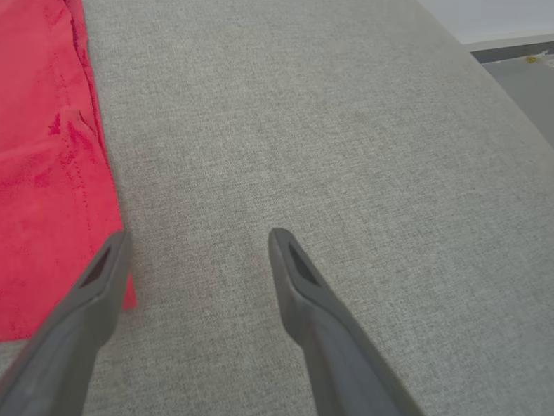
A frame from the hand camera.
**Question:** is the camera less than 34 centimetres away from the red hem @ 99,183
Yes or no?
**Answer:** yes

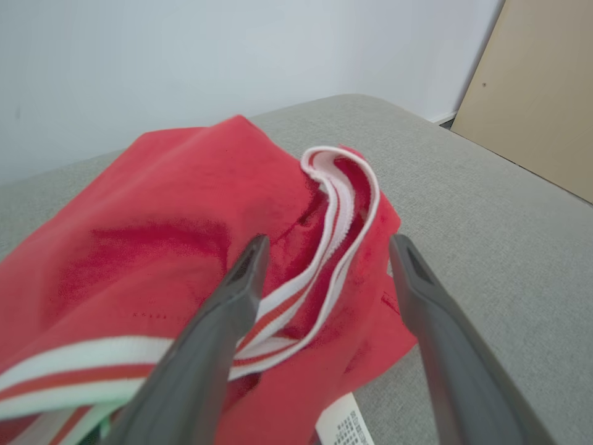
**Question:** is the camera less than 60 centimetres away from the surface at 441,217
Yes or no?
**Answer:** yes

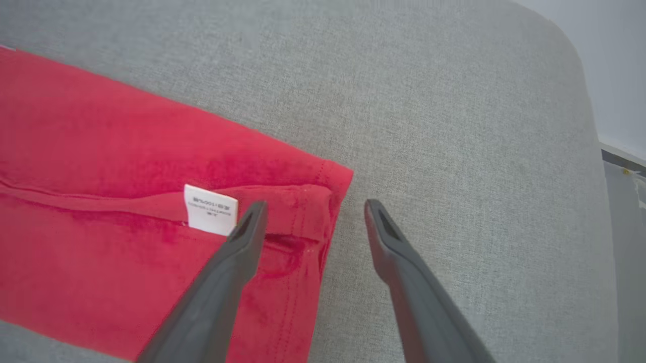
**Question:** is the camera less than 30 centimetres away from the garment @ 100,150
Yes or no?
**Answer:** yes

